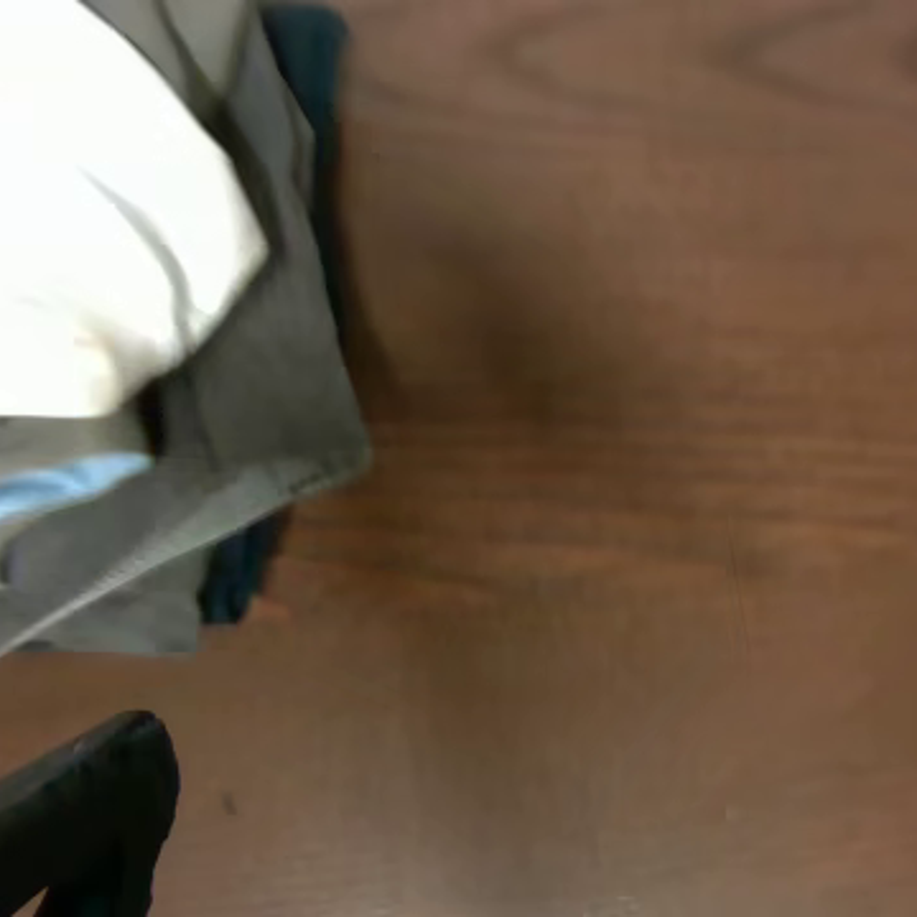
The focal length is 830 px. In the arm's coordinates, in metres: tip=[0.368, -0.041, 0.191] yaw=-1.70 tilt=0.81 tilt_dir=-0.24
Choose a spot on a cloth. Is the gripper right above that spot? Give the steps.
Cloth: at (16, 263)
Going straight down, the gripper lands at: (497, 753)
Offset right in the image ≈ -0.132 m
Offset up in the image ≈ 0.116 m
Image right, in the arm's axes = (cos(yaw), sin(yaw)) = (cos(-1.70), sin(-1.70)) = (-0.129, -0.992)
Image up, in the arm's axes = (-sin(yaw), cos(yaw)) = (0.992, -0.129)
Move = offset right × image right + offset up × image up = -0.132 × (-0.129, -0.992) + 0.116 × (0.992, -0.129) = (0.132, 0.116) m
Target = tip + move = (0.368, -0.041) + (0.132, 0.116) = (0.500, 0.075) m
Length of the move = √(0.132² + 0.116²) = 0.176 m
Lined up (within 0.02 m)? 0.176 ≥ 0.02, so no
